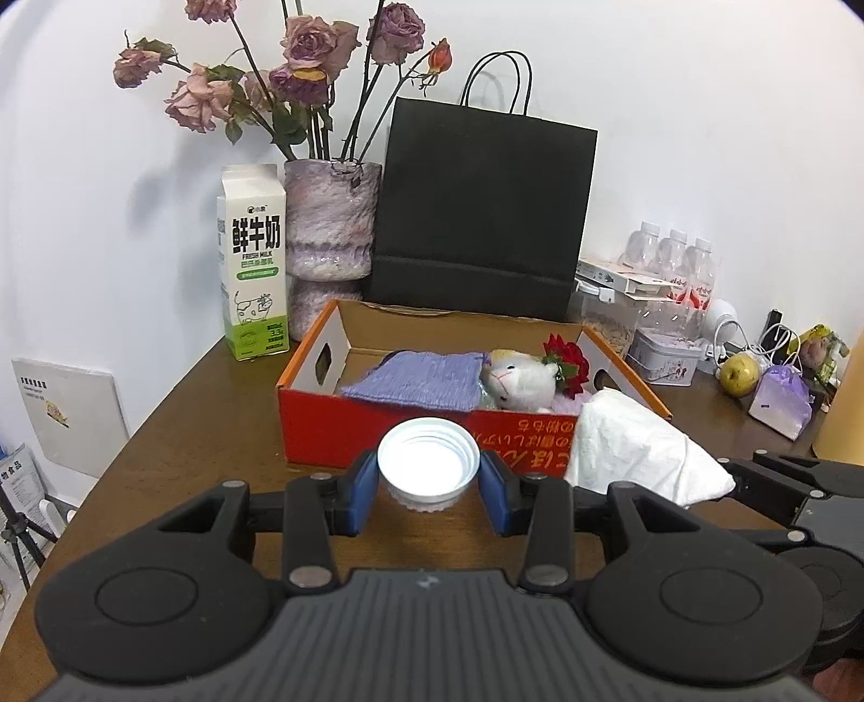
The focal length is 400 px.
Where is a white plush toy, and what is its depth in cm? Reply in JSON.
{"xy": [520, 383], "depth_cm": 32.8}
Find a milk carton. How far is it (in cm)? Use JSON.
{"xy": [250, 210], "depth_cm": 38.5}
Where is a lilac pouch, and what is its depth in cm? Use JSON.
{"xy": [775, 388], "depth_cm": 41.8}
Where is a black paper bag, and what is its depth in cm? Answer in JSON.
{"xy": [484, 198], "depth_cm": 44.1}
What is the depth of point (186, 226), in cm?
53.0
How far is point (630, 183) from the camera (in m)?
0.529
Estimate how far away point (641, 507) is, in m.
0.085
